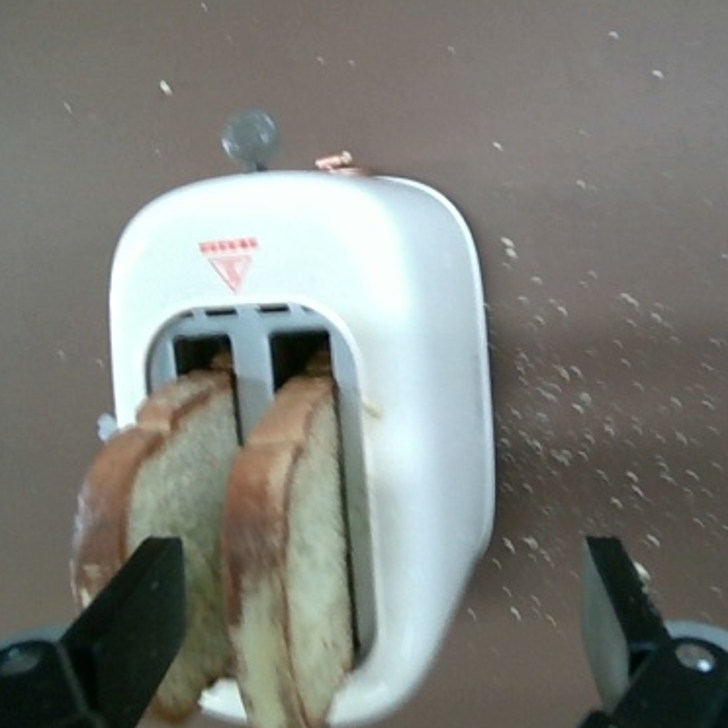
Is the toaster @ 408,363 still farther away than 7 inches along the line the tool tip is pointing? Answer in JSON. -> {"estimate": false}
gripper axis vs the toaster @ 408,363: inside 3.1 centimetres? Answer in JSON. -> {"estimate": true}
